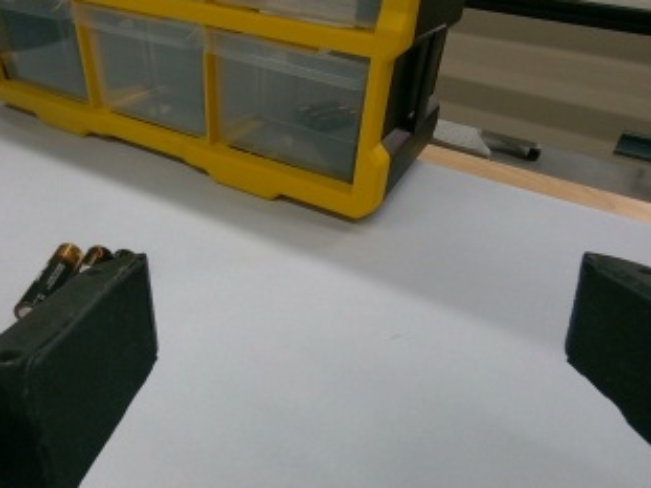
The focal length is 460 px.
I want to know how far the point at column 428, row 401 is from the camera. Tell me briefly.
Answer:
Looks like 0.197 m.
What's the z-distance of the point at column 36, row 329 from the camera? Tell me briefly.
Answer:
Around 0.062 m.
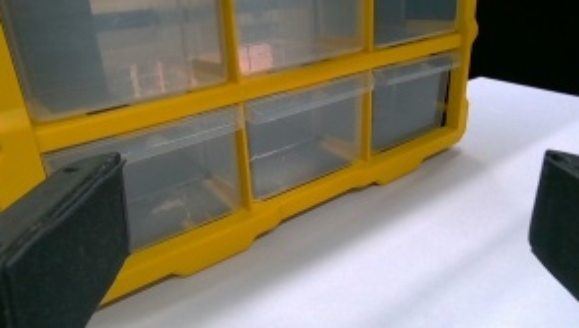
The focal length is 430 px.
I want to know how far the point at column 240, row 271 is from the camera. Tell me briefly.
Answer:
Looks like 0.290 m.
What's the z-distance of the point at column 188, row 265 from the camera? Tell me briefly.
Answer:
Around 0.283 m.
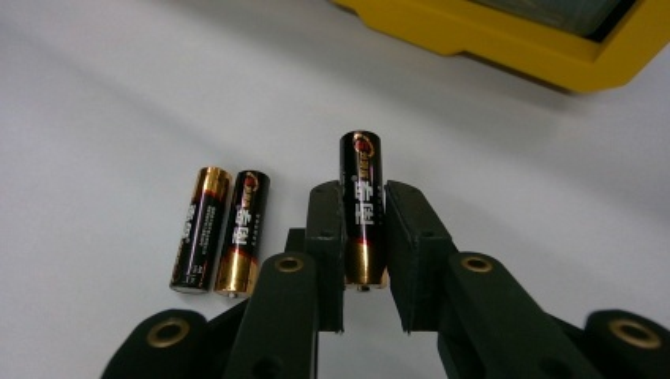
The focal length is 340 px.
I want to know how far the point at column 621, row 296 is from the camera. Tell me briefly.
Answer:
Looks like 0.125 m.
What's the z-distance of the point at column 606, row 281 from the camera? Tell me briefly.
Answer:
Around 0.127 m.
